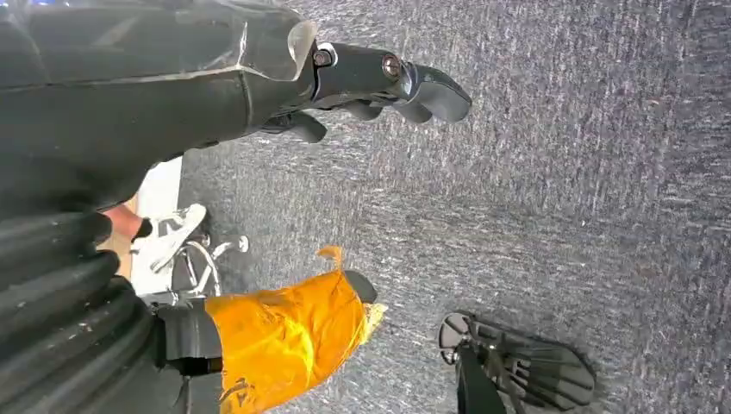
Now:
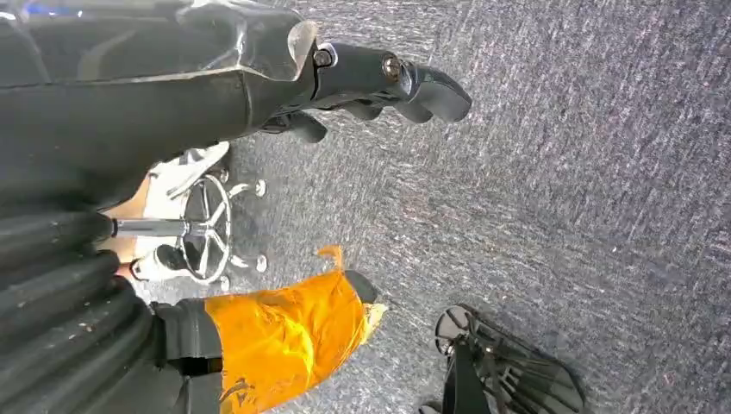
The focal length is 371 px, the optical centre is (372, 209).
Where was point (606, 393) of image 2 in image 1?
[613, 364]
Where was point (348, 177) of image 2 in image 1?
[326, 214]
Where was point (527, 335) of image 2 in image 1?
[526, 326]
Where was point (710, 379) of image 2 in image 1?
[701, 324]
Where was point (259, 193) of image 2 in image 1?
[243, 249]
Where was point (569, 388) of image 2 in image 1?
[577, 367]
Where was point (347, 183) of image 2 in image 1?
[326, 219]
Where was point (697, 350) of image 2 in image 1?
[681, 299]
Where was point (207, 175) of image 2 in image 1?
[188, 242]
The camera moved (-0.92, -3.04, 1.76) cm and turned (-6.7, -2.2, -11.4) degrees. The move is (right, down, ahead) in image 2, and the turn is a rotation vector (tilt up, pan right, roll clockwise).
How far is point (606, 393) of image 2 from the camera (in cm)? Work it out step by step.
Match in image 1: (613, 364)
Lens distortion: small
Without the rotation = (613, 364) rotated by (6.7, 2.2, 11.4) degrees = (591, 362)
Parallax in y = 362 - 393 = -31 px
Pixels from centre = 362 - 209 = 153 px
Depth = (focal length * move down - pixels from centre * move ahead) / parallax = (371 * (-3.04) - 153 * 1.76) / (-31) = (-1127.84 - 269.28) / (-31) = -1397.12 / (-31) = 45.1 cm
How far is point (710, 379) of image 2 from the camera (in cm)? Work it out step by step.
Match in image 1: (701, 324)
Lens distortion: small
Without the rotation = (701, 324) rotated by (6.7, 2.2, 11.4) degrees = (688, 344)
Parallax in y = 344 - 379 = -35 px
Pixels from centre = 344 - 209 = 135 px
Depth = (focal length * move down - pixels from centre * move ahead) / parallax = (371 * (-3.04) - 135 * 1.76) / (-35) = (-1127.84 - 237.6) / (-35) = -1365.44 / (-35) = 39.0 cm
